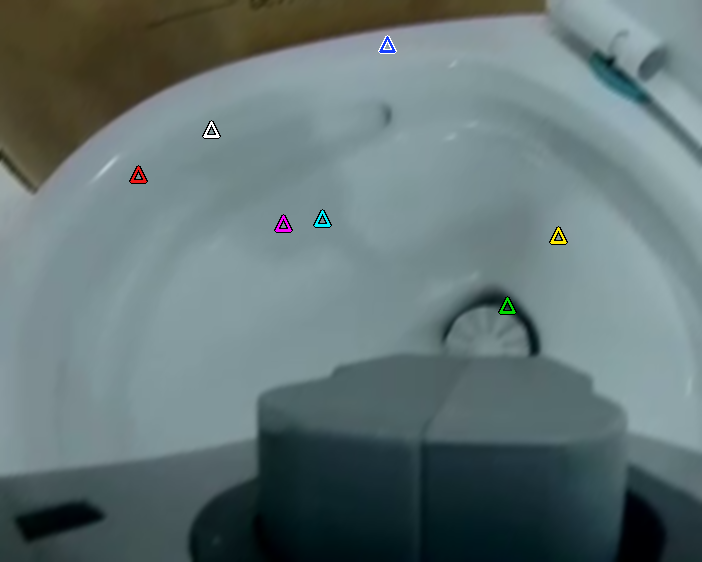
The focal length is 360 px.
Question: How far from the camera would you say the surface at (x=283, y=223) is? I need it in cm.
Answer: The distance between the lens and the surface at (x=283, y=223) is 24.2cm.

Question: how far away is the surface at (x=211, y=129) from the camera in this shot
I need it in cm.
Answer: The camera sees the surface at (x=211, y=129) at a depth of 18.8cm.

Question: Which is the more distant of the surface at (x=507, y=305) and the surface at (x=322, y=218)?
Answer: In this photo, of the surface at (x=507, y=305) and the surface at (x=322, y=218), the more distant one is the surface at (x=507, y=305).

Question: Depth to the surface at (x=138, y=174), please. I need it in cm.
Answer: From the viewpoint of this photo, the surface at (x=138, y=174) is 17.8cm away.

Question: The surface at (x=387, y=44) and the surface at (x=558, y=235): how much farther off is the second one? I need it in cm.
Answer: Behind the surface at (x=387, y=44), at a greater camera distance, sits the surface at (x=558, y=235), by 4.4cm.

